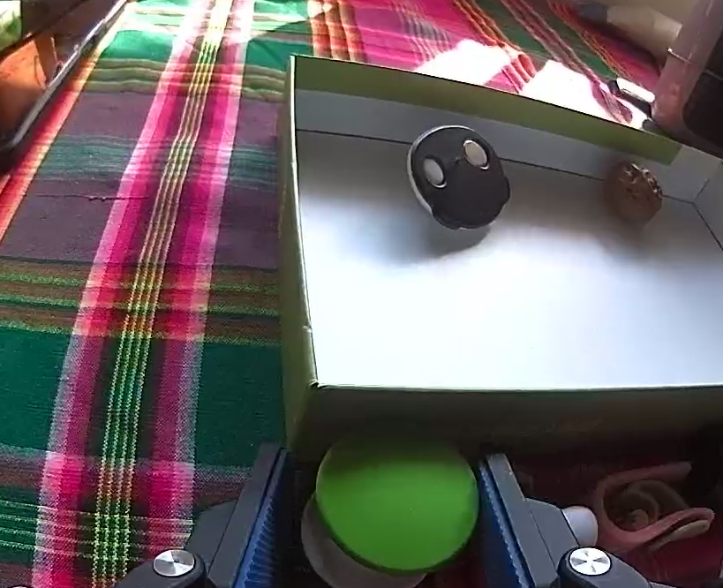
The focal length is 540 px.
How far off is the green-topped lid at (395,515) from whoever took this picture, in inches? 3.8 in
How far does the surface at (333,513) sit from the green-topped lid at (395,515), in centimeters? 1.2 cm
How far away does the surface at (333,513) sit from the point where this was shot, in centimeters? 9.6 cm
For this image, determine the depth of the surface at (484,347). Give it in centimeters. 16.7 cm
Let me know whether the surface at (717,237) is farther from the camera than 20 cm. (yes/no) yes
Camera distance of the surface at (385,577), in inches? 4.2 in
